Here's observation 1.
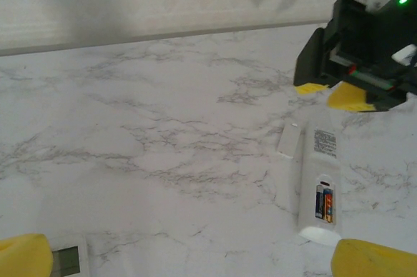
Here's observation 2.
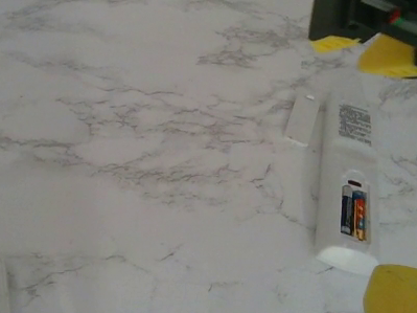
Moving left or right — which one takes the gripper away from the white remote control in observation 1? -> left
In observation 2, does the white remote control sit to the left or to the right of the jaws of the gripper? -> right
